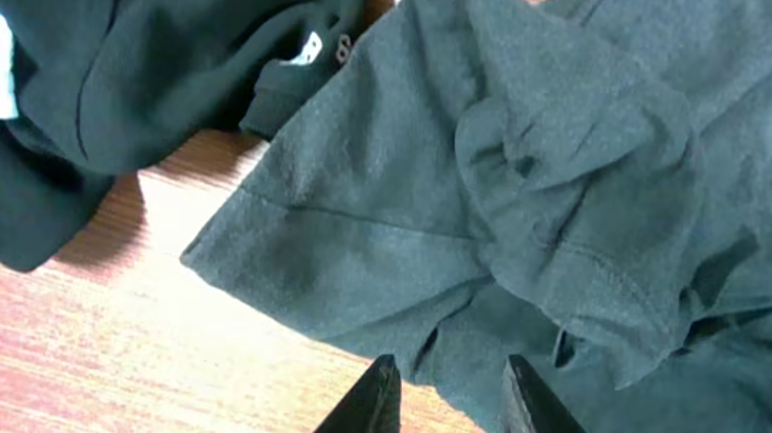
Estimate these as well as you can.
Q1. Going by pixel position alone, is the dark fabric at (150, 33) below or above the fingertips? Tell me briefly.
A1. The dark fabric at (150, 33) appears above the fingertips in the picture.

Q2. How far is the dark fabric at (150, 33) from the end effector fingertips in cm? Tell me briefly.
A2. 15 centimeters away.

